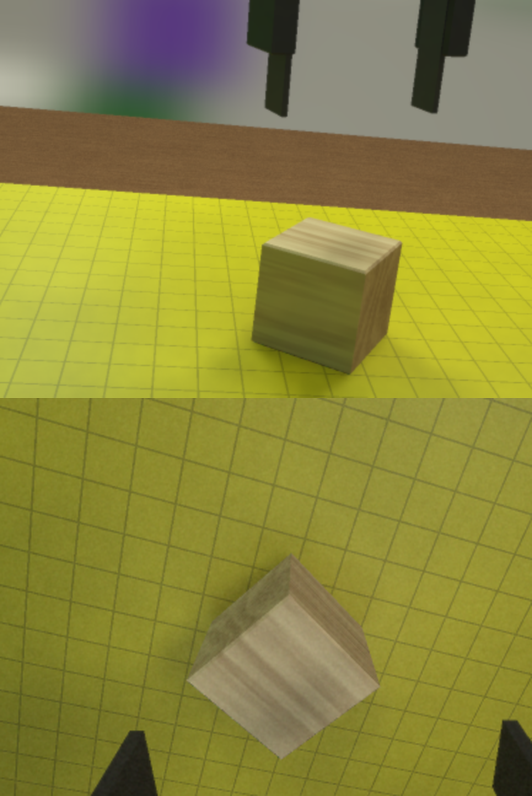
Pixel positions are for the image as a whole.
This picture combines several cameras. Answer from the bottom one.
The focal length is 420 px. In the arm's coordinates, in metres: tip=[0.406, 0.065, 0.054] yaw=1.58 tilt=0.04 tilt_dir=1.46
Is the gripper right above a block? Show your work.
Block: pixel (285, 660)
Going straight down, the gripper lands at: (315, 635)
Error right in the image ≈ -0.013 m
Error up in the image ≈ -0.012 m
Image right, in the arm's axes = (cos(yaw), sin(yaw)) = (cos(1.58), sin(1.58)) = (-0.009, 1.000)
Image up, in the arm's axes = (-sin(yaw), cos(yaw)) = (-1.000, -0.009)
Move = error right × image right + error up × image up = -0.013 × (-0.009, 1.000) + (-0.012) × (-1.000, -0.009) = (0.012, -0.013) m
Target = tip + move = (0.406, 0.065) + (0.012, -0.013) = (0.418, 0.052) m
Length of the move = √(0.012² + (-0.013)²) = 0.018 m
Lined up (within 0.02 m)? 0.018 < 0.02, so yes
